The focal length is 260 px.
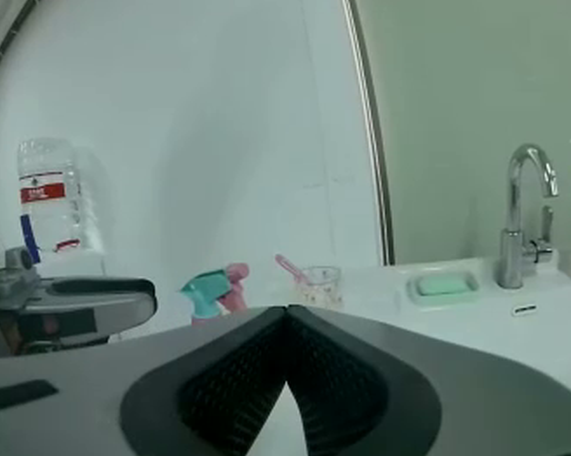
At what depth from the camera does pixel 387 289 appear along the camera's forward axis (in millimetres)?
505

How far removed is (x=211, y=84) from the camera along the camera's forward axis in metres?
0.632

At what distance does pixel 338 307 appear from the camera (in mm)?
491

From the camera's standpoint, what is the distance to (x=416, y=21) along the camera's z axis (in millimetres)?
537

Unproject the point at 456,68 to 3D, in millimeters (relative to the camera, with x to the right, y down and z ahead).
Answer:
(459, -401, 535)

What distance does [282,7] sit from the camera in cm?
51.0

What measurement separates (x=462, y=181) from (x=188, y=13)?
0.941 meters

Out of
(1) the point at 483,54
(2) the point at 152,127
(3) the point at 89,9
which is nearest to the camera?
(1) the point at 483,54

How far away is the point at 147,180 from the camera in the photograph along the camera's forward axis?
0.797m

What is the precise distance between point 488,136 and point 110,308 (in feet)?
2.642

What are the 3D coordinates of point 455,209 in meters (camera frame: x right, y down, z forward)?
(0.444, -0.034, 0.621)

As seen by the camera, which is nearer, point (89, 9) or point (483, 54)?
point (483, 54)

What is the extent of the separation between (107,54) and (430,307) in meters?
1.339

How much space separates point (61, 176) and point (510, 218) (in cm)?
138.2

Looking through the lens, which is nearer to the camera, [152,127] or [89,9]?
[152,127]

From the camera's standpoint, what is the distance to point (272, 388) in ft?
0.346

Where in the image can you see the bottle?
(206,291)

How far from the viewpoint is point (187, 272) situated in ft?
2.611
